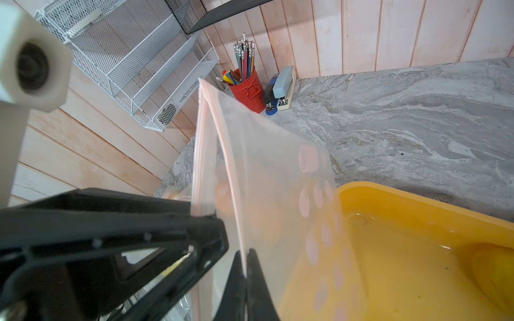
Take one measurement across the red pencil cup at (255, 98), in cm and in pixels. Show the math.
Actual size: about 10.7 cm
Opposite edges: (243, 81), (263, 110)
Apparent size = sqrt((263 - 243)^2 + (110 - 81)^2) = 35 px
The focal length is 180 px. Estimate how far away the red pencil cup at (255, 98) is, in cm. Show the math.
Depth = focal length * actual size / apparent size = 180 * 10.7 / 35 = 55.0 cm
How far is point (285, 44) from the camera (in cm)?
55.4
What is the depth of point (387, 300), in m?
0.239
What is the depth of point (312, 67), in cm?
56.3
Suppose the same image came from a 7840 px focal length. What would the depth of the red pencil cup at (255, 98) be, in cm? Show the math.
Depth = focal length * actual size / apparent size = 7840 * 10.7 / 35 = 2396.8 cm
